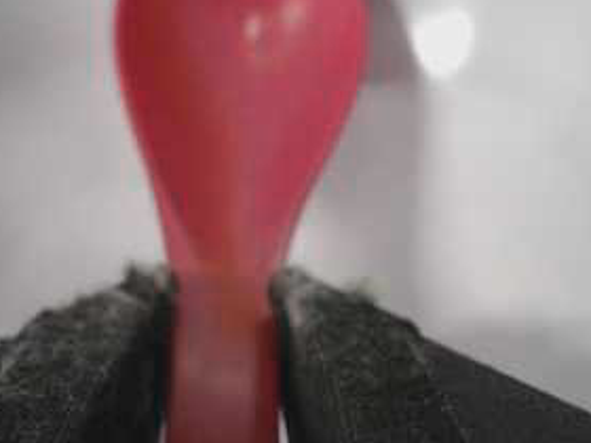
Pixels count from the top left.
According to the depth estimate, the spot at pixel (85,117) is nine inches from the camera.
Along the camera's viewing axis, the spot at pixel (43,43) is nine inches out.
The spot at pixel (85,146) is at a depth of nine inches.
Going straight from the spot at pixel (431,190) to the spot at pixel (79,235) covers two inches.
